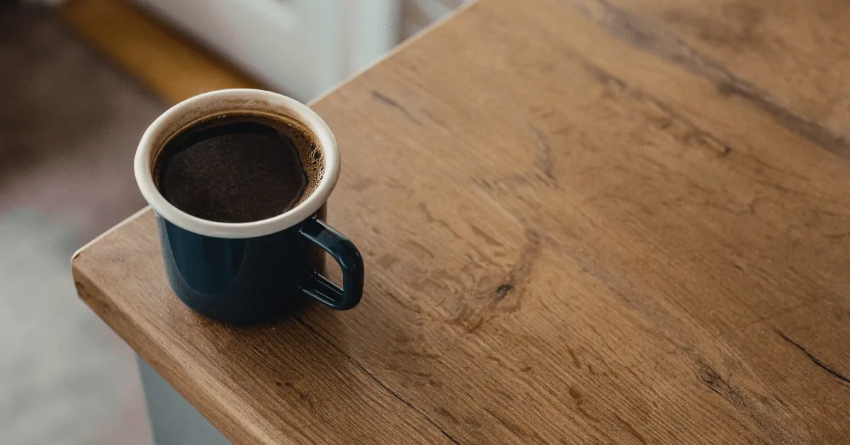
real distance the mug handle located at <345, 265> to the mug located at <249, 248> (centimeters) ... 4.2
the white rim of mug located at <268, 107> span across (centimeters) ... 8.9
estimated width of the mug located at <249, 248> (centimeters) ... 8.7
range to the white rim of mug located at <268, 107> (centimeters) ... 56.8
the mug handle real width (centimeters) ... 3.0
